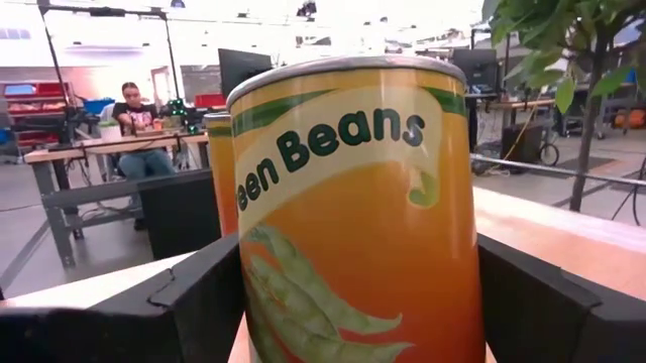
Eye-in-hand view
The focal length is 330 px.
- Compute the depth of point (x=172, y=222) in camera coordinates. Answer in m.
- 2.191 metres
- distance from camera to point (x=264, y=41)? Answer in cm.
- 507.7 centimetres
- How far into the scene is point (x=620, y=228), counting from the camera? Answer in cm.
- 23.7 centimetres
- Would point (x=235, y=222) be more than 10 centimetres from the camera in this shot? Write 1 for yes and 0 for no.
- 1
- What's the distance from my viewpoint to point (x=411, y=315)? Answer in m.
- 0.070 metres
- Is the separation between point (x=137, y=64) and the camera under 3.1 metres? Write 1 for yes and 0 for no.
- 0
